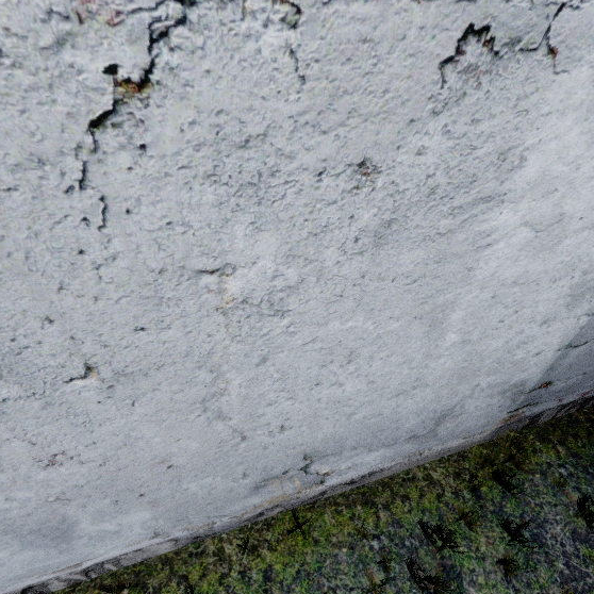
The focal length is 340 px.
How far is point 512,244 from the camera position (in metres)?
2.39

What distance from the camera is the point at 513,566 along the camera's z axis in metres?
4.00

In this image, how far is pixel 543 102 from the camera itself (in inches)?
68.7

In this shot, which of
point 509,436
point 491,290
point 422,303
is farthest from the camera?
point 509,436

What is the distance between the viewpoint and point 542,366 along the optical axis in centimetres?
401

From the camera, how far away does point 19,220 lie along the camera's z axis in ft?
4.33

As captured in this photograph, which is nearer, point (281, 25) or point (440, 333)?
point (281, 25)

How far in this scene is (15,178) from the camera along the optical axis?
123 cm

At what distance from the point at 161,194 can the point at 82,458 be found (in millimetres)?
2133

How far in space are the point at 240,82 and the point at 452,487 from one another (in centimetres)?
552

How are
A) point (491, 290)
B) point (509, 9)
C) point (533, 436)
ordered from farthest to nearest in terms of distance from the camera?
point (533, 436), point (491, 290), point (509, 9)

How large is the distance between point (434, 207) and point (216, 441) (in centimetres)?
243

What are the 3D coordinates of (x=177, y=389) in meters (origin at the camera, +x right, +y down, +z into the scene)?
(-0.81, 0.62, 2.26)

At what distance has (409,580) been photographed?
403cm

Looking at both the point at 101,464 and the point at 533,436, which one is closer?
the point at 101,464

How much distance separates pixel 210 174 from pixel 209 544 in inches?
184

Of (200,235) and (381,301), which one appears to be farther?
(381,301)

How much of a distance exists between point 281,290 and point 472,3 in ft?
4.85

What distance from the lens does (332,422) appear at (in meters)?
3.28

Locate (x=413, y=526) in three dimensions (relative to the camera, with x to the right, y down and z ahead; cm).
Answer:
(152, 300, 445)

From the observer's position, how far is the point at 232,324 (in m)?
2.04

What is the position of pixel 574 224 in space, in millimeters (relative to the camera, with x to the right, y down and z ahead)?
(1945, -511, 2461)

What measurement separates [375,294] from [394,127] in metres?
1.03
